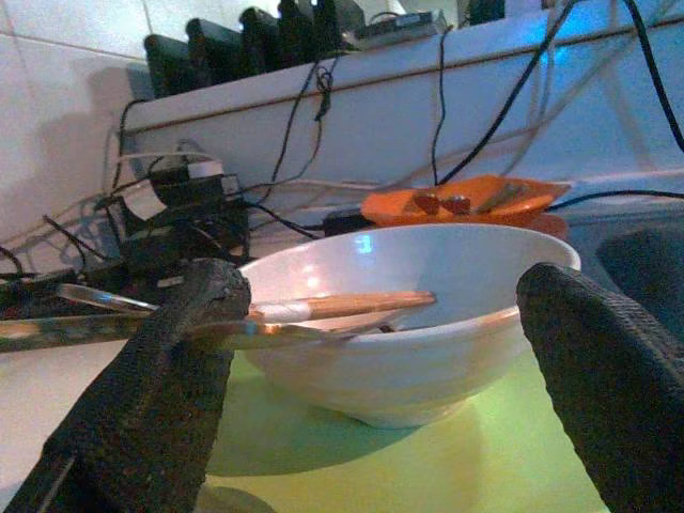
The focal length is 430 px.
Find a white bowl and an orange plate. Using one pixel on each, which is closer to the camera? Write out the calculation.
White bowl: at (407, 378), depth: about 13.3 cm
Orange plate: at (526, 207), depth: about 36.2 cm
Depths: 13.3 < 36.2
Closer: white bowl
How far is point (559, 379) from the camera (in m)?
0.083
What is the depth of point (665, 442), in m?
0.057
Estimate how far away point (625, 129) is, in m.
0.497
